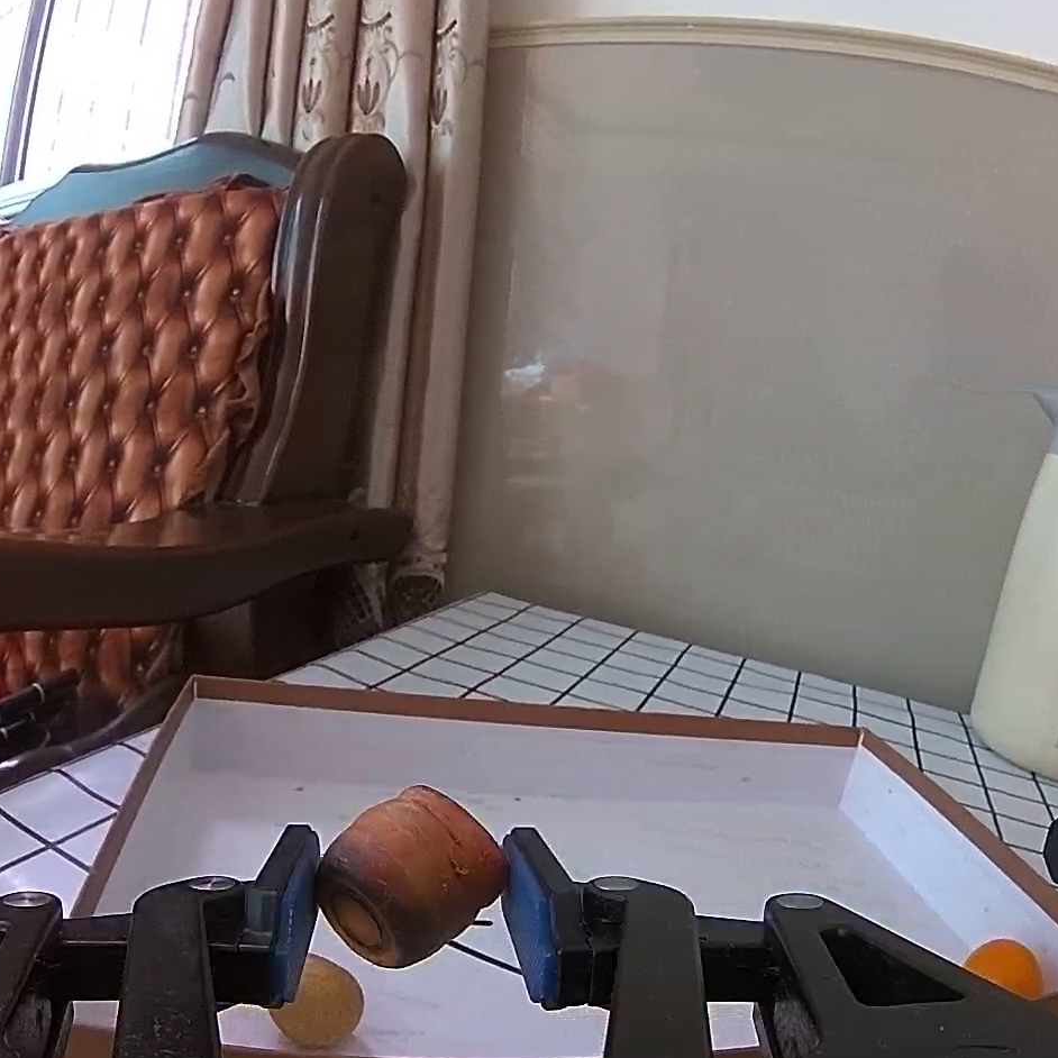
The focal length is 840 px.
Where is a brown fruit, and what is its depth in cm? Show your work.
Location: (403, 881)
Endpoints: (344, 939), (469, 814)
Apparent span = √((469 - 344)² + (939 - 814)²) = 177 px
True span ≈ 3.0 cm
Distance from the camera = focal length · true span / apparent span = 840 · 3.0 / 177 = 14.2 cm
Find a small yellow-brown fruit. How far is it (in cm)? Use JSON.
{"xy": [322, 1012], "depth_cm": 21.7}
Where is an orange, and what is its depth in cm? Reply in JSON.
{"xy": [1003, 961], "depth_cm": 21.9}
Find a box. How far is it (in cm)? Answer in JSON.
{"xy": [735, 814], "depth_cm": 37.2}
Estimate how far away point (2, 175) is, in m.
1.152
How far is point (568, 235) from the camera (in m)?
0.674
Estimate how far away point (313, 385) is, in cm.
64.6
